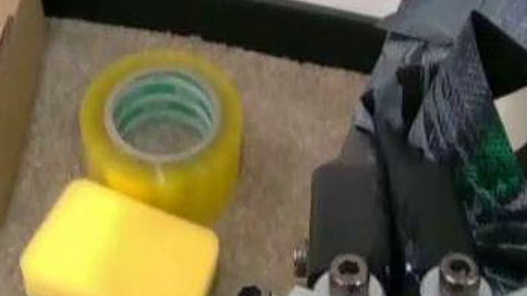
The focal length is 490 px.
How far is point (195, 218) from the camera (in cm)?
36.8
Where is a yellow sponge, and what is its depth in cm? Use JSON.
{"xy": [114, 265], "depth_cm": 31.3}
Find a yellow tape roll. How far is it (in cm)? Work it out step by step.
Location: (168, 86)
Edge pixels: (84, 96), (239, 156)
Span in the image = sqrt((239 - 84)**2 + (156 - 96)**2) = 166 px
Physical span ~ 12.4 cm
Depth = focal length * physical span / span in the image = 490 * 12.4 / 166 = 36.6 cm
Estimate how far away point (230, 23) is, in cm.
48.9
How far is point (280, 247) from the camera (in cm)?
38.4
